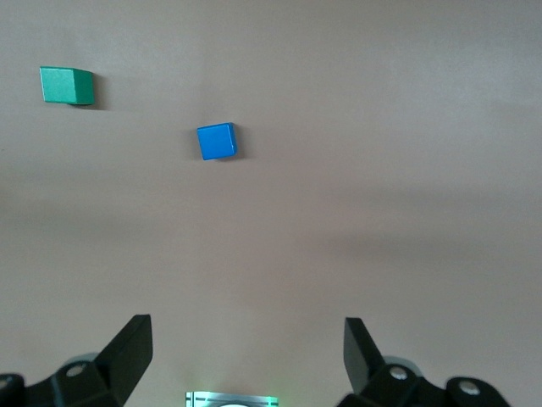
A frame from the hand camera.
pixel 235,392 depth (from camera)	68 cm
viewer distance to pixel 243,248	59 cm
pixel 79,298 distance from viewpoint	62 cm
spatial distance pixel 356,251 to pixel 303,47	36 cm
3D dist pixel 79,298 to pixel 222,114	44 cm
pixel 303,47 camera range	50 cm
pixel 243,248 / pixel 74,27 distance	44 cm
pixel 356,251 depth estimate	59 cm
